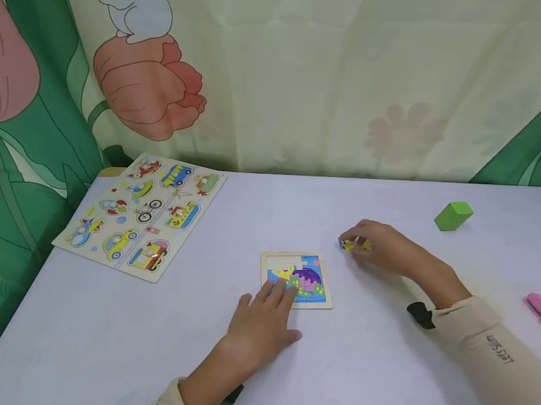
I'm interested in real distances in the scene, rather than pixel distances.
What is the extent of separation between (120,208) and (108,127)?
0.23m

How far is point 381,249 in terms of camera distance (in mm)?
459

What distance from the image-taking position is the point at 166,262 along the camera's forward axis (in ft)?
1.70

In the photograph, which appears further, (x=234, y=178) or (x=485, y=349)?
(x=234, y=178)

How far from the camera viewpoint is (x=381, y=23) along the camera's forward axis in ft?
1.57

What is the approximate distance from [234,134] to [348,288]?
389mm

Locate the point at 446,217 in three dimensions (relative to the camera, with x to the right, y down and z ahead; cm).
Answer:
(31.7, 3.1, 58.1)

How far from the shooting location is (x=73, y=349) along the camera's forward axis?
425 millimetres

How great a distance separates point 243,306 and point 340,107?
43.9 cm

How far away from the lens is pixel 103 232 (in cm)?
55.4

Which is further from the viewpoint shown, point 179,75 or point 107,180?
point 107,180

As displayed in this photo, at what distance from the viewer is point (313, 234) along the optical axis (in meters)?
0.58

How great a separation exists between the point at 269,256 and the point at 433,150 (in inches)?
16.86

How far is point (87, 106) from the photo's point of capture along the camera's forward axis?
0.62 metres

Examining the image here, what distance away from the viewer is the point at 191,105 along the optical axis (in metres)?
0.63

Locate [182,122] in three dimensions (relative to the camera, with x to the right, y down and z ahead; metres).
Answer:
(-0.195, -0.197, 0.667)

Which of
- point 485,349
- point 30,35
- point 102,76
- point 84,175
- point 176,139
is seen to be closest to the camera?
point 485,349

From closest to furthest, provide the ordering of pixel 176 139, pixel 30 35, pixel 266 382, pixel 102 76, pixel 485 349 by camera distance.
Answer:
pixel 485 349 → pixel 266 382 → pixel 30 35 → pixel 102 76 → pixel 176 139

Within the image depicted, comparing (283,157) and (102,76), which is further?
(283,157)

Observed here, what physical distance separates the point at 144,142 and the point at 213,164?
169 mm

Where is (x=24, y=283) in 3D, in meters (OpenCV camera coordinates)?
(-0.430, 0.157, 0.502)

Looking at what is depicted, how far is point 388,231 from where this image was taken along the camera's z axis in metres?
0.48

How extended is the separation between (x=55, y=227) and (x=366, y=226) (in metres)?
0.59
